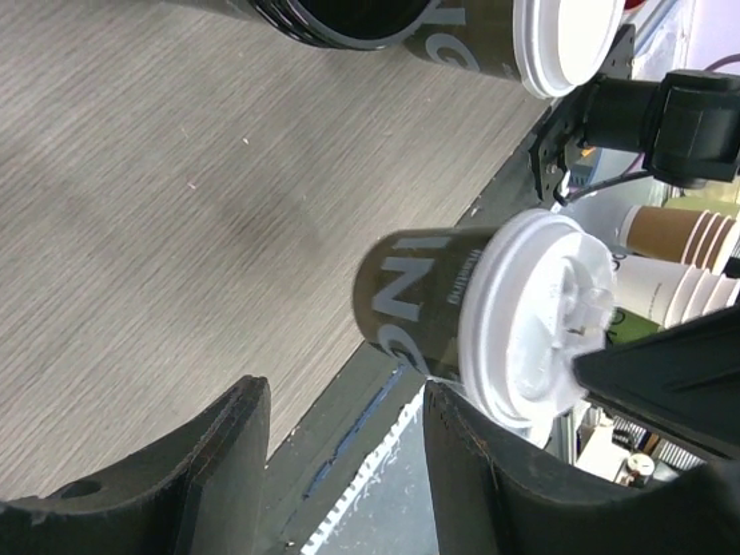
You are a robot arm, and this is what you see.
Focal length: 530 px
1. Compute the lateral displacement of the white lid at (561, 36) from the center of the fingertips. Use inches.
right by 3.6
2. Should you shift left or right to be lined up with the black cup at (413, 280)?
right
3. What forward advance puts the fingertips level with the white lid at (561, 36) in inches? Leave out the unit.
6.1
4. Would the black cup at (413, 280) remain out ahead of the end effector after it moves 4 inches forward? (yes/no)
No
